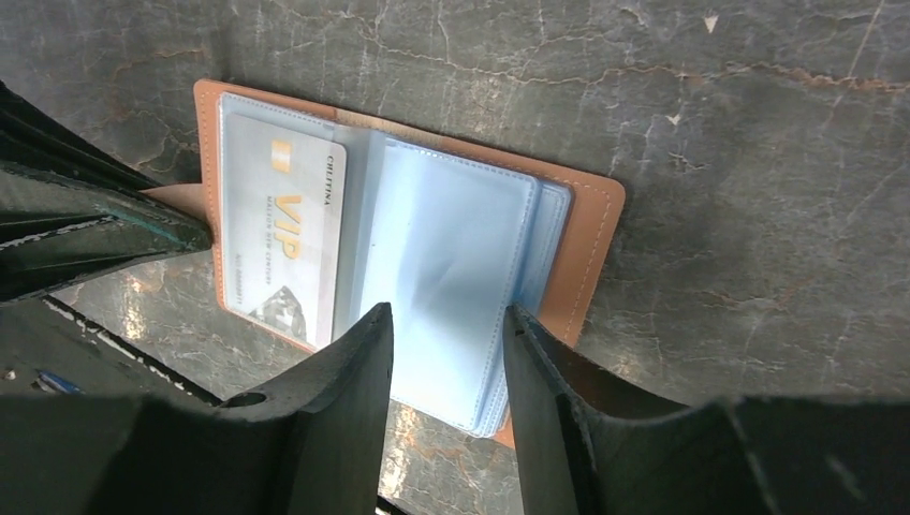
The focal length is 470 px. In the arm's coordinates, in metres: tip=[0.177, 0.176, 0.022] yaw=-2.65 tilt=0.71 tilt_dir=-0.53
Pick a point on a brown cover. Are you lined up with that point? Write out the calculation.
Brown cover: pixel (598, 193)
Spot straight below the gripper: (460, 300)
Error right in the picture ≈ 0.041 m
Error up in the picture ≈ 0.038 m
Picture right, in the arm's axes = (cos(yaw), sin(yaw)) = (cos(-2.65), sin(-2.65)) = (-0.882, -0.472)
Picture up, in the arm's axes = (-sin(yaw), cos(yaw)) = (0.472, -0.882)
Move = error right × picture right + error up × picture up = 0.041 × (-0.882, -0.472) + 0.038 × (0.472, -0.882) = (-0.018, -0.053) m
Target = tip + move = (0.177, 0.176) + (-0.018, -0.053) = (0.159, 0.123) m
Length of the move = √((-0.018)² + (-0.053)²) = 0.056 m
Lined up (within 0.02 m)? 0.056 ≥ 0.02, so no
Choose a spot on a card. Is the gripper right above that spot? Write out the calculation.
Card: pixel (282, 165)
Spot straight below the gripper: (460, 300)
Error right in the picture ≈ -0.068 m
Error up in the picture ≈ 0.042 m
Picture right, in the arm's axes = (cos(yaw), sin(yaw)) = (cos(-2.65), sin(-2.65)) = (-0.882, -0.472)
Picture up, in the arm's axes = (-sin(yaw), cos(yaw)) = (0.472, -0.882)
Move = error right × picture right + error up × picture up = -0.068 × (-0.882, -0.472) + 0.042 × (0.472, -0.882) = (0.080, -0.005) m
Target = tip + move = (0.177, 0.176) + (0.080, -0.005) = (0.257, 0.171) m
Length of the move = √(0.080² + (-0.005)²) = 0.080 m
Lined up (within 0.02 m)? 0.080 ≥ 0.02, so no
